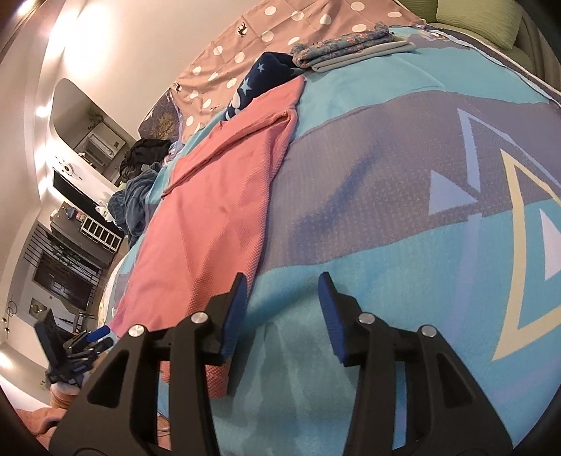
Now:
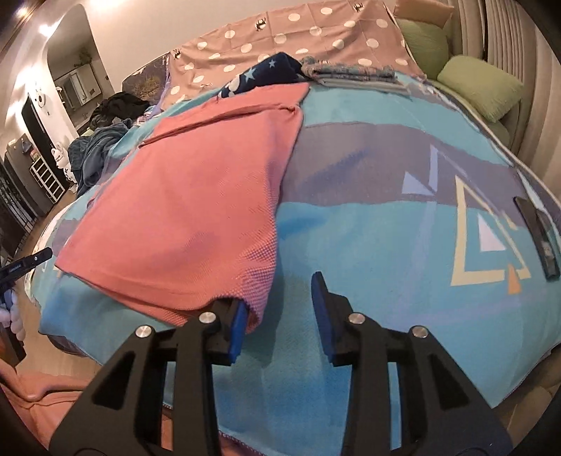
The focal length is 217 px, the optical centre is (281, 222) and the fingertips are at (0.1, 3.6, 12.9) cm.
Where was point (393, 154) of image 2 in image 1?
[412, 145]
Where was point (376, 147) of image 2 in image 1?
[386, 140]
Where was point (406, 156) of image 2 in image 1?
[428, 140]
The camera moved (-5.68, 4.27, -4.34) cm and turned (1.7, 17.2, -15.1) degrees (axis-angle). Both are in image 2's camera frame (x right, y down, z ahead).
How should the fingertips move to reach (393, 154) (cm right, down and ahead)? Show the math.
In image 1: (412, 145)
Lens distortion: large, but it mostly cancels out here
Corrected for the turn = (412, 145) rotated by (-1.7, -17.2, 15.1) degrees = (347, 185)
Shift in x = 347 - 393 = -46 px
Pixels from centre = 347 - 281 = 66 px
Depth = (focal length * move right - pixels from centre * move ahead) / shift = (217 * (-5.68) - 66 * (-4.34)) / (-46) = (-1232.56 - (-286.44)) / (-46) = -946.12 / (-46) = 20.6 cm
Right of the camera: about 12.4 cm
Down from the camera: about -7.5 cm
From the fingertips = (right, down, depth) - fingertips = (12.4, -7.5, 20.6) - (0.1, 3.6, 12.9) = (12.3, -11.1, 7.7) cm
Between the fingers? no
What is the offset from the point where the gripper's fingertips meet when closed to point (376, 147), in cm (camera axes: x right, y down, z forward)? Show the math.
In image 1: (386, 140)
Lens distortion: large, but it mostly cancels out here
Corrected for the turn = (386, 140) rotated by (-1.7, -17.2, 15.1) degrees = (328, 174)
Shift in x = 328 - 376 = -48 px
Pixels from centre = 328 - 281 = 47 px
Depth = (focal length * move right - pixels from centre * move ahead) / shift = (217 * (-5.68) - 47 * (-4.34)) / (-48) = (-1232.56 - (-203.98)) / (-48) = -1028.58 / (-48) = 21.4 cm
Right of the camera: about 10.6 cm
Down from the camera: about -8.5 cm
From the fingertips = (right, down, depth) - fingertips = (10.6, -8.5, 21.4) - (0.1, 3.6, 12.9) = (10.5, -12.1, 8.5) cm
Between the fingers? no
